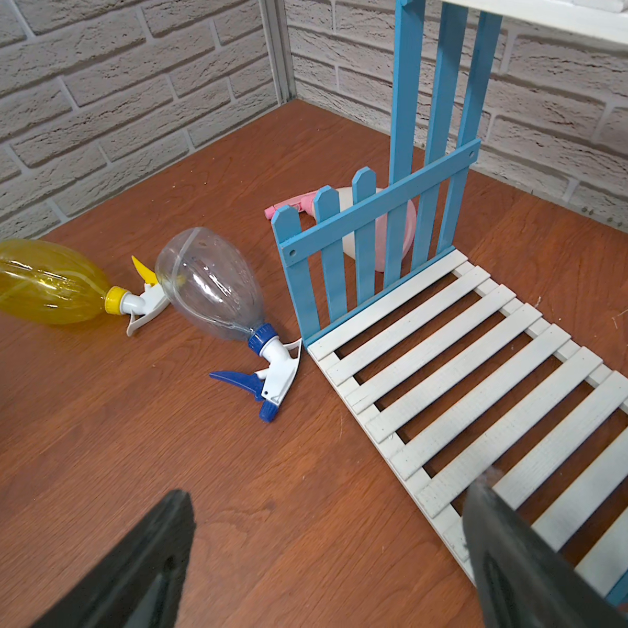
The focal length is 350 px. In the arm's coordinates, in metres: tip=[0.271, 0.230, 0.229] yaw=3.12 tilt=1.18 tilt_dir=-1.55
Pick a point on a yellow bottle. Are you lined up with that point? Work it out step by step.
Yellow bottle: pixel (40, 282)
Spot straight below the gripper: (359, 589)
Error right in the image ≈ -0.343 m
Error up in the image ≈ 0.251 m
Image right, in the arm's axes = (cos(yaw), sin(yaw)) = (cos(3.12), sin(3.12)) = (-1.000, 0.022)
Image up, in the arm's axes = (-sin(yaw), cos(yaw)) = (-0.022, -1.000)
Move = error right · image right + error up · image up = -0.343 · (-1.000, 0.022) + 0.251 · (-0.022, -1.000) = (0.337, -0.259) m
Target = tip + move = (0.271, 0.230) + (0.337, -0.259) = (0.608, -0.029) m
Length of the move = √(0.337² + (-0.259)²) = 0.425 m
Lined up (within 0.02 m)? 0.425 ≥ 0.02, so no
